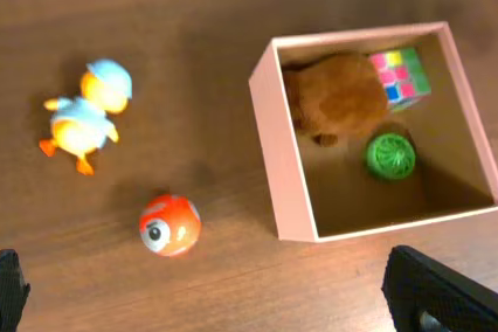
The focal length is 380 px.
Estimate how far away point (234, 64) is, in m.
0.47
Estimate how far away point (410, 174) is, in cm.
44.4
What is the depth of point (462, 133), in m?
0.38
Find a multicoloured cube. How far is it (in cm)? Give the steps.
Position in the image: (398, 64)
Edge pixels: (391, 50), (412, 104)
Size in pixels = sqrt((412 - 391)^2 + (104 - 50)^2) = 58 px
Physical size: about 6.4 cm
Depth = focal length * physical size / size in pixels = 380 * 6.4 / 58 = 41.9 cm
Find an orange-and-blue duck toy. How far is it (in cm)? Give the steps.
Position in the image: (83, 128)
Edge pixels: (66, 150), (113, 61)
Size in pixels = sqrt((113 - 66)^2 + (150 - 61)^2) = 101 px
Physical size: about 10.7 cm
Depth = focal length * physical size / size in pixels = 380 * 10.7 / 101 = 40.3 cm
